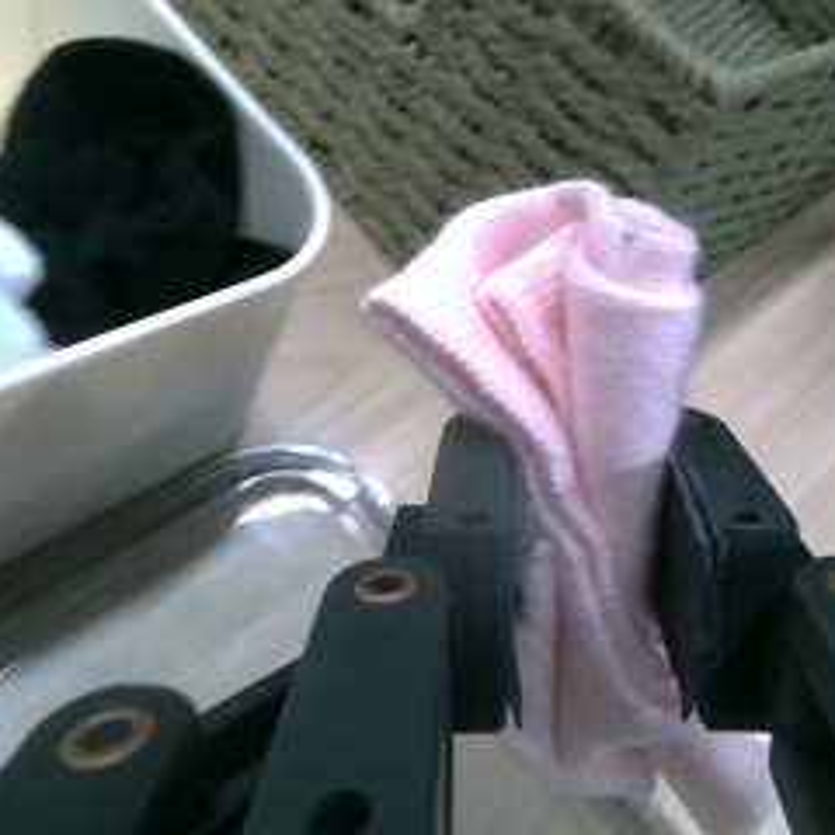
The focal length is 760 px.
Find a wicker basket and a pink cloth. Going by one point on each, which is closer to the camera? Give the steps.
Wicker basket: pixel (721, 102), depth ~ 15.9 cm
Pink cloth: pixel (541, 311), depth ~ 8.5 cm
Depths: 8.5 < 15.9
Answer: pink cloth
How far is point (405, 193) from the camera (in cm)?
23.6
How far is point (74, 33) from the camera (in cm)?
19.0
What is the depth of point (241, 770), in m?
0.063
